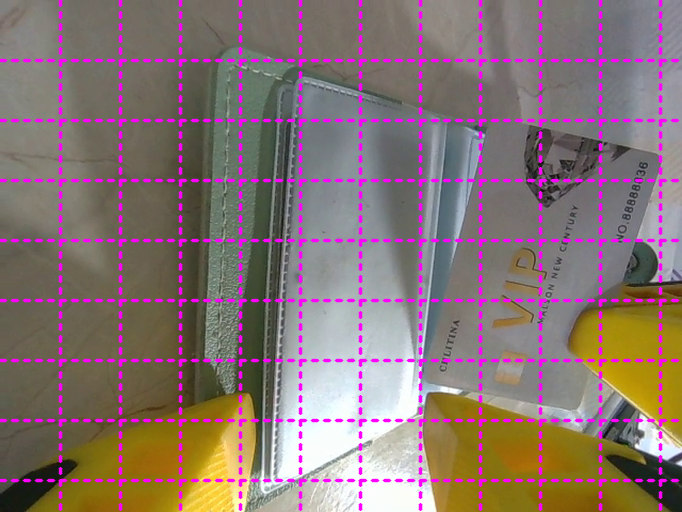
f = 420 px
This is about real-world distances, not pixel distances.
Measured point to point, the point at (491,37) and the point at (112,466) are 174 millimeters apart.
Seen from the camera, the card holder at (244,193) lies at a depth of 87 millimeters.
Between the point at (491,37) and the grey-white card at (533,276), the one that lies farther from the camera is the point at (491,37).
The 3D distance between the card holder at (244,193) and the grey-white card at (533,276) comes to 95 millimeters.
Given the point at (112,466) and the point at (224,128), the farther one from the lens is the point at (224,128).
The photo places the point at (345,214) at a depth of 102 millimeters.
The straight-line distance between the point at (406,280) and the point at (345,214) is 34 millimeters.
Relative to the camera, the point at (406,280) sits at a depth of 125 millimeters.
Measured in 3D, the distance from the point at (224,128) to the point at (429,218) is 68 millimeters.
